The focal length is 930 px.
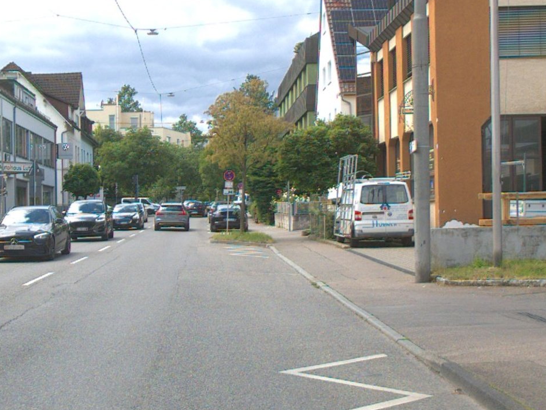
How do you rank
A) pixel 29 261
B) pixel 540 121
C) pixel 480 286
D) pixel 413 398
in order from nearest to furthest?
pixel 413 398 < pixel 480 286 < pixel 29 261 < pixel 540 121

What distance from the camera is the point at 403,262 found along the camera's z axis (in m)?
22.2

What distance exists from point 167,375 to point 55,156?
66.3m

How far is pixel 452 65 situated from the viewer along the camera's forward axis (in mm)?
28376

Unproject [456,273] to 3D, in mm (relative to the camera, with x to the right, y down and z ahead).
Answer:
(3194, 1150, 16789)

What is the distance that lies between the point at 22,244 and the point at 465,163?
1312cm

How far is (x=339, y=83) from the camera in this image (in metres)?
47.2

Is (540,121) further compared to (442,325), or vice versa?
(540,121)

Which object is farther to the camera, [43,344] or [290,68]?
[290,68]

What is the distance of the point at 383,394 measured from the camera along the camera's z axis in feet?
25.0

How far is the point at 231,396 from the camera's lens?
24.3ft

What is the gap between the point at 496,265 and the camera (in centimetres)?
1697

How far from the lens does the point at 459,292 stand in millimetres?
15542

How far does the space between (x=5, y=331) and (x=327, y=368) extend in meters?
4.09

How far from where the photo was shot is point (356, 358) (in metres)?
9.42

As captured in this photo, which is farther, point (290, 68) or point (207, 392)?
point (290, 68)

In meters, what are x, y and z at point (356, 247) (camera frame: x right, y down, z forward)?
(2.48, 1.21, 28.60)

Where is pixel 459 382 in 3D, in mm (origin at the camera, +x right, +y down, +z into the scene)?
(1603, 1465, 8329)

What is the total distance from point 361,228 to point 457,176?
10.4ft

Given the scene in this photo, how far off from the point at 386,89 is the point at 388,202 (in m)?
8.49

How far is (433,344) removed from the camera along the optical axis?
401 inches

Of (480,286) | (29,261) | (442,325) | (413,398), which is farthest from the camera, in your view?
(29,261)

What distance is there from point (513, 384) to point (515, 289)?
8236 millimetres
